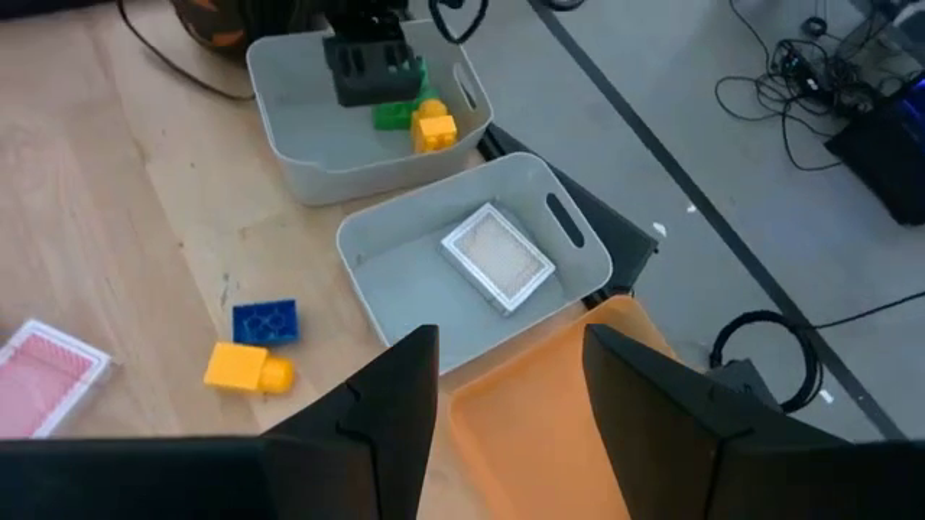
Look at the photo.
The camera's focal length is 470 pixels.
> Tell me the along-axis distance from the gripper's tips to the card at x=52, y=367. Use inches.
about 7.3 in
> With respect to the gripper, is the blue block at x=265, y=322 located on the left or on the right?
left
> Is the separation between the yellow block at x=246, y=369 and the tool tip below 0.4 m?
yes
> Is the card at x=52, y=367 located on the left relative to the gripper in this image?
yes
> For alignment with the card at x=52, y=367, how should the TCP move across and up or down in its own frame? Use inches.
left 11.9 in and down 5.1 in
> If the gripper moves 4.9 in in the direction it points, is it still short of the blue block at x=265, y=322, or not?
yes
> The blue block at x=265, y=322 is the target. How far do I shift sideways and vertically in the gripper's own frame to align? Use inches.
left 6.7 in and down 4.7 in
